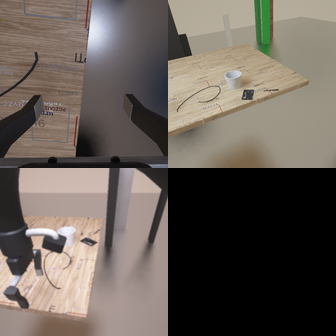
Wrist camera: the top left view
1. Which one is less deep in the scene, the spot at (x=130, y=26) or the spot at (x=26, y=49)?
The spot at (x=26, y=49)
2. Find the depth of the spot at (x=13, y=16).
0.199 meters
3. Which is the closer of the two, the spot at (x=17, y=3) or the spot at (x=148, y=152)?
The spot at (x=17, y=3)
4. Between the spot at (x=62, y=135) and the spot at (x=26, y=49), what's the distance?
0.194 meters
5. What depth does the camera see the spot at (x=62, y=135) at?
0.290 meters
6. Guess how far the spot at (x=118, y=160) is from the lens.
0.070 meters
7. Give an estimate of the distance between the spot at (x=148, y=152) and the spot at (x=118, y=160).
1.517 meters
